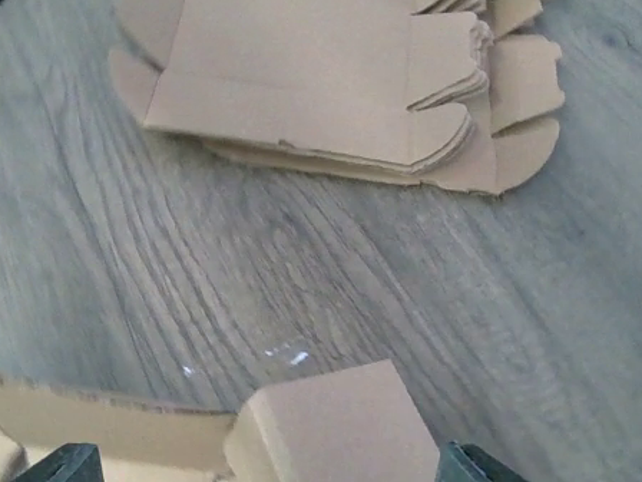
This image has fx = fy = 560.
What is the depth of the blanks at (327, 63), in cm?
38.5
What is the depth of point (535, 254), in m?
0.352
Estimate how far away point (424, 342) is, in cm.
32.5
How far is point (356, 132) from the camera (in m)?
0.375
